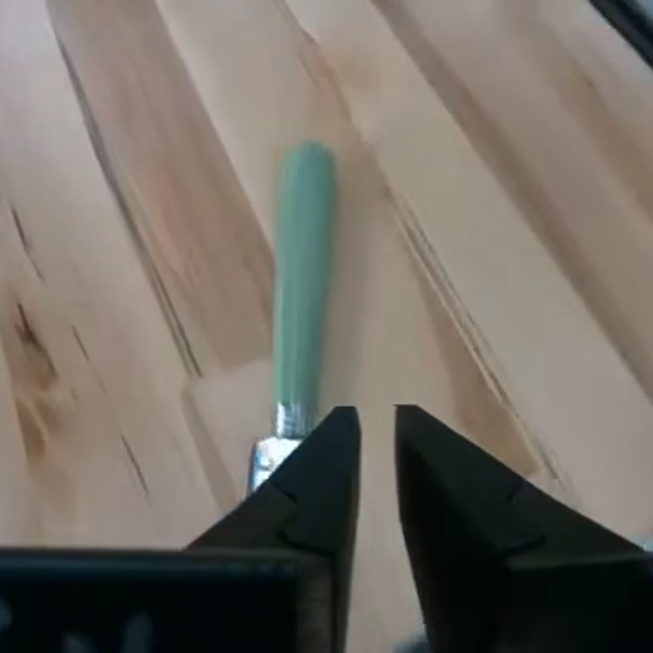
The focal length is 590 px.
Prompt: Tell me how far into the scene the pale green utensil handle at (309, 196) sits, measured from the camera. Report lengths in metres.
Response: 0.180 m

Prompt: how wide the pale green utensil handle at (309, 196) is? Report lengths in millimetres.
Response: 14 mm

